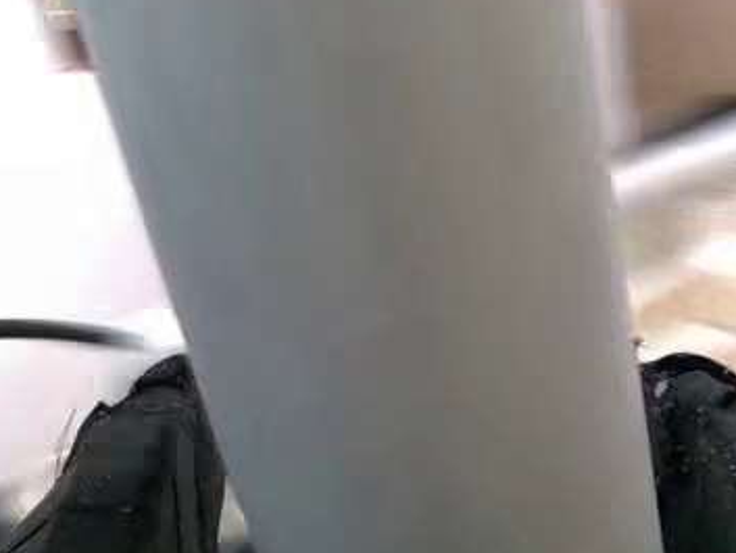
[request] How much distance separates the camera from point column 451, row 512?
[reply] 0.060 metres.
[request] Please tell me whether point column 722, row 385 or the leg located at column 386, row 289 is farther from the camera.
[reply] Point column 722, row 385.
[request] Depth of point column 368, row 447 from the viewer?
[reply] 0.059 metres.
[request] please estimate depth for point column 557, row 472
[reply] 0.060 metres.
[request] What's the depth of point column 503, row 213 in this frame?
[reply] 0.057 metres.
